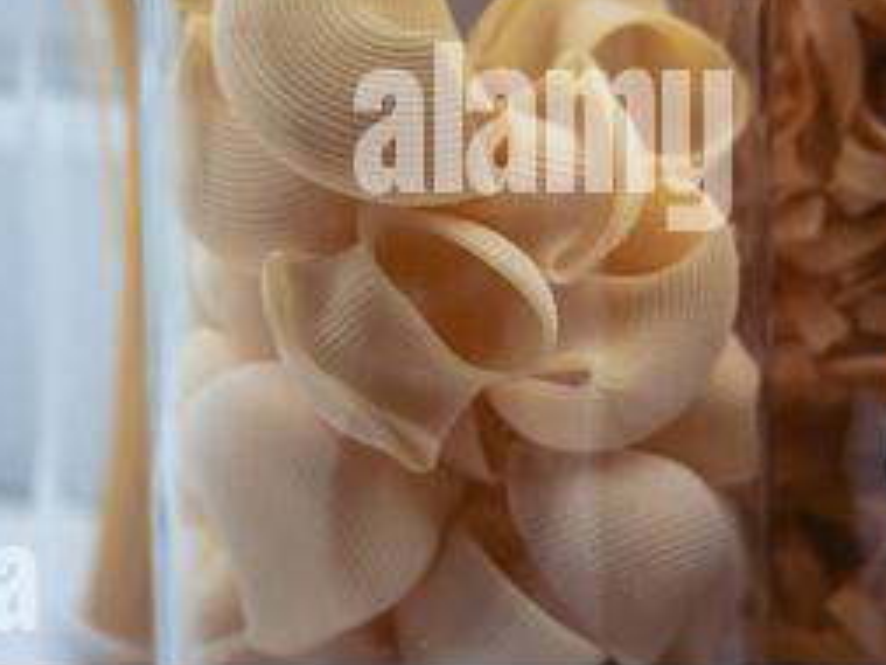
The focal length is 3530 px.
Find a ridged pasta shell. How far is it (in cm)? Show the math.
Location: (302, 512)
Endpoints: (211, 386), (379, 614)
Apparent size = √((379 - 211)² + (614 - 386)²) = 283 px
Real size ≈ 4.5 cm
Depth = focal length × real size / apparent size = 3530 × 4.5 / 283 = 56.1 cm
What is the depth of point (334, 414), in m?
0.555
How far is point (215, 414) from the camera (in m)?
0.572
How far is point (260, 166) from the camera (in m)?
0.552
